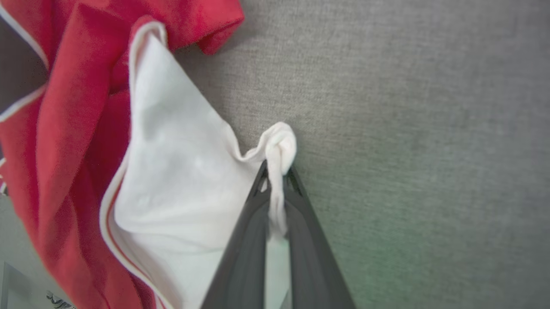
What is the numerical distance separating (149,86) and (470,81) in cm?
12.9

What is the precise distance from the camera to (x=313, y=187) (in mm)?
98

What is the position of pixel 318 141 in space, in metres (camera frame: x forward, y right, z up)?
(0.097, 0.020, 0.005)

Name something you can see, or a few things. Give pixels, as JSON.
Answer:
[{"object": "white sleeve", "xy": [172, 171]}]

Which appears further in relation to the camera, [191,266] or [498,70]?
[191,266]

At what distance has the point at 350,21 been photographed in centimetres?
9.3

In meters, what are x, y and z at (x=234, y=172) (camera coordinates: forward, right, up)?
(0.099, -0.018, -0.010)

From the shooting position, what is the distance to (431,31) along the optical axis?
86mm

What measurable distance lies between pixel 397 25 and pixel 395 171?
0.209ft

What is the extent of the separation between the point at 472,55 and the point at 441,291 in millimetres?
103

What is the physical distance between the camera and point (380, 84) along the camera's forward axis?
0.090 metres

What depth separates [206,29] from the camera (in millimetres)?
87

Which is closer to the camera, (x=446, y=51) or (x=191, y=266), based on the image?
(x=446, y=51)

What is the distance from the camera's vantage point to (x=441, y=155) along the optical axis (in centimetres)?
8.6

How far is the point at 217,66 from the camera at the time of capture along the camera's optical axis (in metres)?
0.108

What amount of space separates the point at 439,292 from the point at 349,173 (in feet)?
0.220

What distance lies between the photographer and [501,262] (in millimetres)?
83
